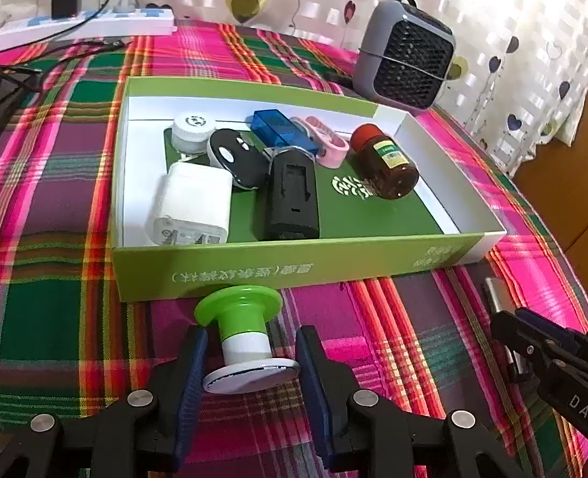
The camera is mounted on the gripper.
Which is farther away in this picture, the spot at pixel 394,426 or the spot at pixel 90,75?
the spot at pixel 90,75
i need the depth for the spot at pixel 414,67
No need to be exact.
13 inches
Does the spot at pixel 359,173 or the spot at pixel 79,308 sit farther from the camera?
the spot at pixel 359,173
